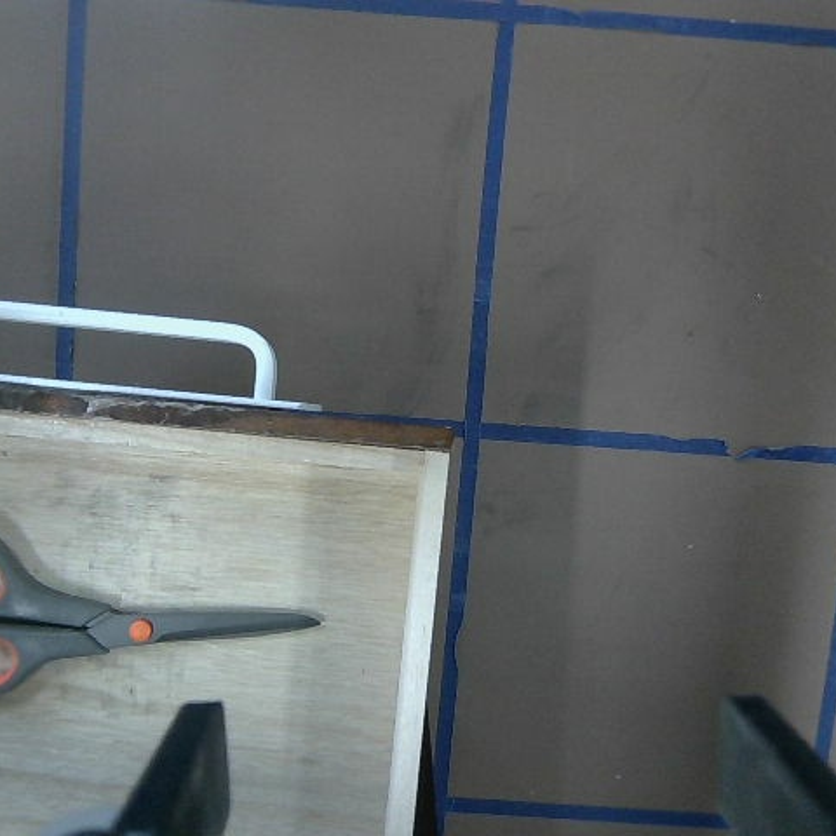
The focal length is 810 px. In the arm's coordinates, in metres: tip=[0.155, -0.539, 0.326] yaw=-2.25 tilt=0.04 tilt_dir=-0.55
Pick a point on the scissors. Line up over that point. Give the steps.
Scissors: pixel (2, 622)
Where the gripper would land: (438, 534)
Offset right in the image ≈ -0.199 m
Offset up in the image ≈ -0.044 m
Image right, in the arm's axes = (cos(yaw), sin(yaw)) = (cos(-2.25), sin(-2.25)) = (-0.628, -0.778)
Image up, in the arm's axes = (-sin(yaw), cos(yaw)) = (0.778, -0.628)
Move = offset right * image right + offset up * image up = -0.199 * (-0.628, -0.778) + (-0.044) * (0.778, -0.628) = (0.091, 0.182) m
New position = tip + move = (0.155, -0.539) + (0.091, 0.182) = (0.246, -0.357) m
Distance to move = sqrt(0.091^2 + 0.182^2) = 0.203 m
Lined up already (within 0.02 m)? 0.203 >= 0.02, so no
